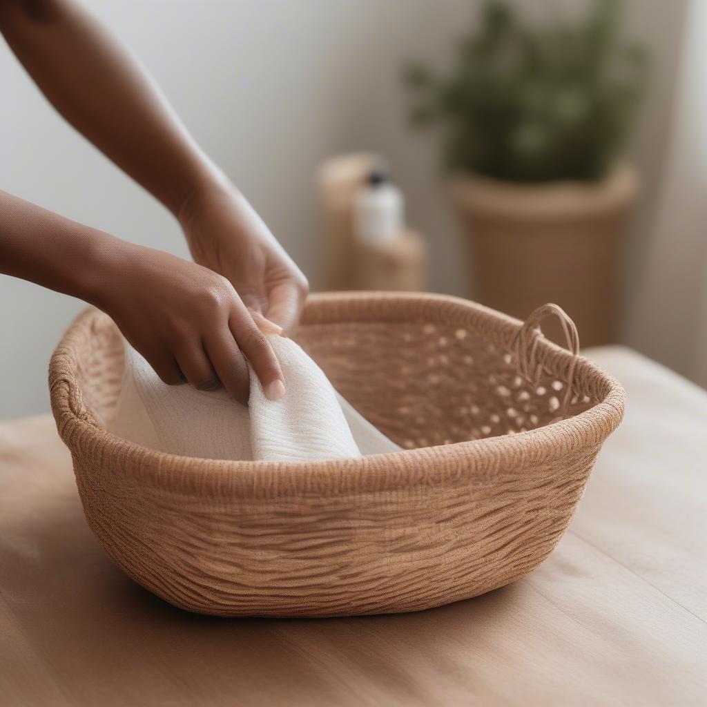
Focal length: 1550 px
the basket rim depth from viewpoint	0.888 metres
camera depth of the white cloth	1.000 metres
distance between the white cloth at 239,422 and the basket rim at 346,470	0.134 metres
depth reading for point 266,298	1.160 metres
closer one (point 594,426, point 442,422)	point 594,426
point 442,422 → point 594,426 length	0.293 metres
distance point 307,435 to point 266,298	0.214 metres
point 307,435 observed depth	0.970 metres
